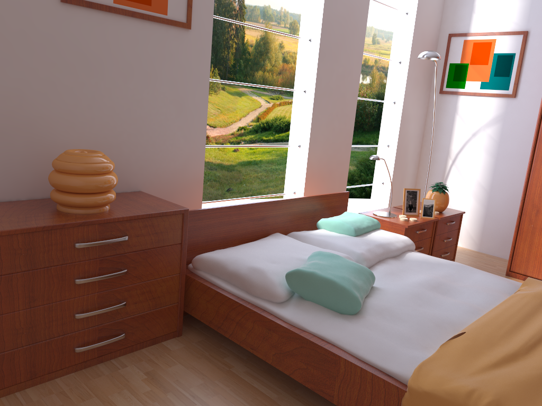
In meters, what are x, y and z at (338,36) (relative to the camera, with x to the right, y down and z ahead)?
(0.46, -1.14, 3.21)

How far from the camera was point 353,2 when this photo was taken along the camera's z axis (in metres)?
3.25

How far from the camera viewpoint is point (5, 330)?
5.38 ft

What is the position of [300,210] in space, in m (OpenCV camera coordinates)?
(0.18, 0.04, 2.91)

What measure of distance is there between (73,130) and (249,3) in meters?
3.55

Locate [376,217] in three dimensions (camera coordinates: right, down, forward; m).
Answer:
(0.71, 0.09, 3.16)

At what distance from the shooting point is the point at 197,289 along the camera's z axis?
218 cm

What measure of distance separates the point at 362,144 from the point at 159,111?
13.7ft

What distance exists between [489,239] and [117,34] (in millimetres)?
3400

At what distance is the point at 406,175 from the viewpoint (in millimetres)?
4314

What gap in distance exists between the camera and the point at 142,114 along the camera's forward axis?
7.50 feet

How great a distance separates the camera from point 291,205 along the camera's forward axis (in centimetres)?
285

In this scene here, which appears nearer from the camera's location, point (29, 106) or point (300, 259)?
point (29, 106)

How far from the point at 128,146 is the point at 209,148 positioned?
291 cm

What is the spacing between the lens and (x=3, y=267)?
62.7 inches

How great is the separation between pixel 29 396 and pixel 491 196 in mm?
3679

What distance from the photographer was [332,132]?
3.39m

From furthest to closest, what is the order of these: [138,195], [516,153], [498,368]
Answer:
[516,153], [138,195], [498,368]

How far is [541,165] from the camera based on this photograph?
331 centimetres

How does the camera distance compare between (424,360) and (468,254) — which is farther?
(468,254)

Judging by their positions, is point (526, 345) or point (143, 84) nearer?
point (526, 345)

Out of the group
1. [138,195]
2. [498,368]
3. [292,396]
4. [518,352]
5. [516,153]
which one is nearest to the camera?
[498,368]

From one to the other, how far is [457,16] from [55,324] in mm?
3951
